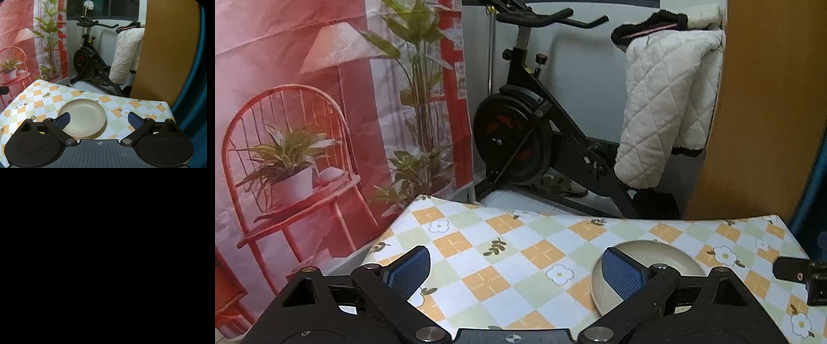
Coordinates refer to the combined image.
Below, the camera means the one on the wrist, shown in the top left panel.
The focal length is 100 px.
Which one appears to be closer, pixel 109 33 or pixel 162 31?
pixel 162 31

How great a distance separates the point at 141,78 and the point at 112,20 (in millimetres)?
970

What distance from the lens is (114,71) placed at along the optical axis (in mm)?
801

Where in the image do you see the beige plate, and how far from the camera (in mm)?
[84, 116], 391 mm

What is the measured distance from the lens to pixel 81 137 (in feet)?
1.036

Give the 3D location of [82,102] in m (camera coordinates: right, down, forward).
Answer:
(-0.079, 0.054, 0.443)

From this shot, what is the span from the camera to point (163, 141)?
4.7 cm

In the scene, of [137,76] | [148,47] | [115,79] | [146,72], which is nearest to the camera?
[148,47]

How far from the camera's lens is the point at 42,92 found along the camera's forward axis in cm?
51.2

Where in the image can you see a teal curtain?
[194,77]

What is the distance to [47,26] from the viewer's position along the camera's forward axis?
729 millimetres

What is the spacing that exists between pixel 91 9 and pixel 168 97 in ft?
5.357

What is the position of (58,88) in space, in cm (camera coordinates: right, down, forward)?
(-24.6, -1.3, 55.4)

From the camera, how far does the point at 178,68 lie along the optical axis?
37.6 centimetres

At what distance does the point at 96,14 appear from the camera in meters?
1.248

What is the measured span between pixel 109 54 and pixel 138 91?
898mm

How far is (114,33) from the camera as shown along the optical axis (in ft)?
3.697

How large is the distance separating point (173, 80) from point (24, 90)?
0.929 metres

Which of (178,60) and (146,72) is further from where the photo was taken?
(146,72)

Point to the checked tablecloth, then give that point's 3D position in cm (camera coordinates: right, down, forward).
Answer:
(38,103), at (-31.6, 6.9, 43.4)
